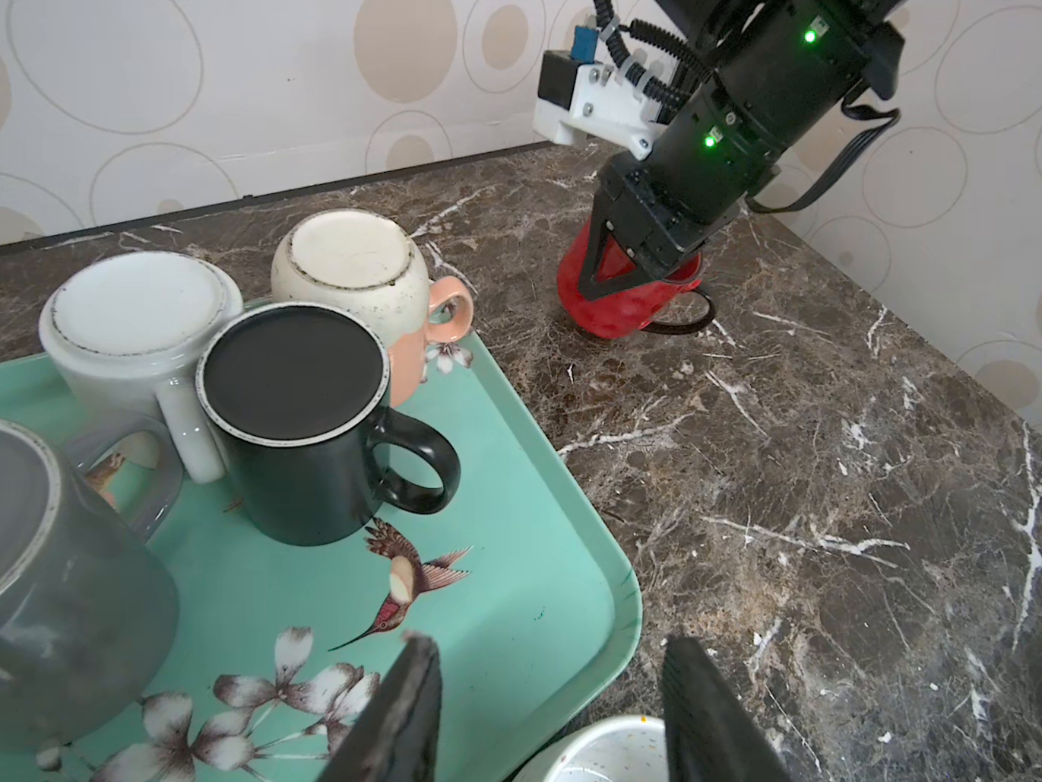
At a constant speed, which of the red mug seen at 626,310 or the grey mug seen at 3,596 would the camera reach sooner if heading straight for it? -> the grey mug
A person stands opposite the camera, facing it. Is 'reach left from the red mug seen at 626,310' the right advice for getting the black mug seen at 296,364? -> no
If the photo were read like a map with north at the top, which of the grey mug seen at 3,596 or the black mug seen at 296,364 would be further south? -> the grey mug
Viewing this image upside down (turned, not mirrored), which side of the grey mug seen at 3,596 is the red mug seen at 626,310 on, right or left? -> left
